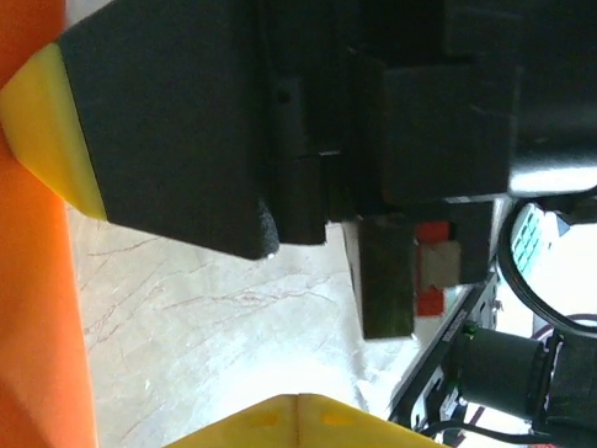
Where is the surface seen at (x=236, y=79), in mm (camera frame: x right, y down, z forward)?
(-11, -25, 85)

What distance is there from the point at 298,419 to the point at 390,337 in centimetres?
2.0

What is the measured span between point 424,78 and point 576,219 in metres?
0.08

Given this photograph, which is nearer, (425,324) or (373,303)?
(373,303)

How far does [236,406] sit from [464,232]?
149 mm

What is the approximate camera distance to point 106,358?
144 mm

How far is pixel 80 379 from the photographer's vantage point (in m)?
0.14

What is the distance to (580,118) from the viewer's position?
8.5 cm

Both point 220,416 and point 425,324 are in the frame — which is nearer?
point 220,416

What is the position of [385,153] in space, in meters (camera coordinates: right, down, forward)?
(0.012, -0.010, 0.066)

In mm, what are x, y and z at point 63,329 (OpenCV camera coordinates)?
(-65, 29, 131)

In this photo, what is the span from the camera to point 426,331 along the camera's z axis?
357mm

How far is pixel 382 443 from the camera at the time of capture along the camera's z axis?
7.0 cm

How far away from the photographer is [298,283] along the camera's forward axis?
0.22 meters

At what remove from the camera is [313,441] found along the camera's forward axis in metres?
0.07

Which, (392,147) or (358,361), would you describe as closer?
(392,147)

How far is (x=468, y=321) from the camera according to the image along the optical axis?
403 millimetres

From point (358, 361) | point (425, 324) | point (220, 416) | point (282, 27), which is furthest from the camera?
point (425, 324)

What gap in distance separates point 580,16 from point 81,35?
0.09 metres

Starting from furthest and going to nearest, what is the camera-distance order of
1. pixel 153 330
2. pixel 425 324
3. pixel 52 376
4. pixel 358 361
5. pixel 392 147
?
pixel 425 324 > pixel 358 361 > pixel 153 330 > pixel 52 376 > pixel 392 147

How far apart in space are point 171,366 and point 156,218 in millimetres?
86

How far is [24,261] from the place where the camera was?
0.12 meters

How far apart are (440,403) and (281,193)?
12.58 inches
